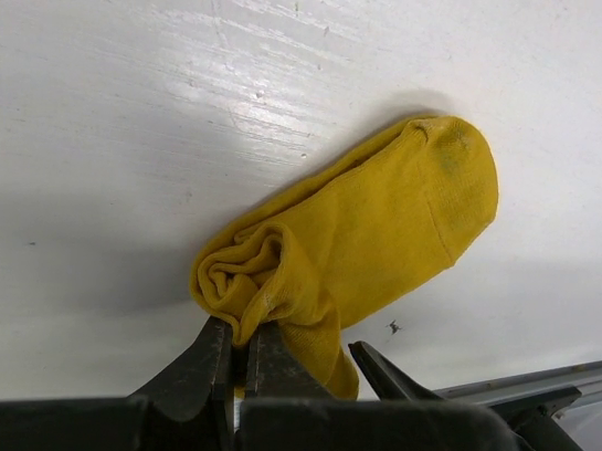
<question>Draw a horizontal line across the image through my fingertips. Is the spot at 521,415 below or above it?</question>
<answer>below</answer>
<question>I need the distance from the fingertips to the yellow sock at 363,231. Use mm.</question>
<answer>about 51 mm</answer>
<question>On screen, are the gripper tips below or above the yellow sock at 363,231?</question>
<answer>below</answer>
